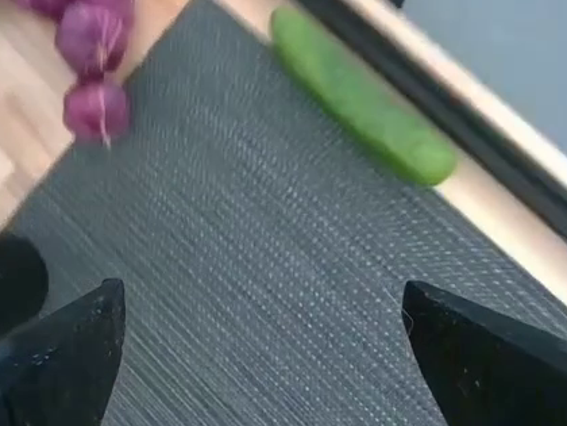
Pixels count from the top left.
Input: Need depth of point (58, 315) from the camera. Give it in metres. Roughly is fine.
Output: Point (58, 315) sits 0.08 m from the camera.
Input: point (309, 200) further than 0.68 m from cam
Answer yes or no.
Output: No
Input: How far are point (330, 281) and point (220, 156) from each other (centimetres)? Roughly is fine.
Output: Going straight from point (330, 281) to point (220, 156) covers 13 cm.
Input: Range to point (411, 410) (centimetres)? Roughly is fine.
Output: The estimated depth of point (411, 410) from the camera is 34 cm.
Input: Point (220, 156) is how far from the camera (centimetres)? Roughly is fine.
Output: Along the camera's viewing axis, point (220, 156) is 35 cm out.
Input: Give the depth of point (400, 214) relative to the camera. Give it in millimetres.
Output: The z-distance from the camera to point (400, 214) is 341 mm.
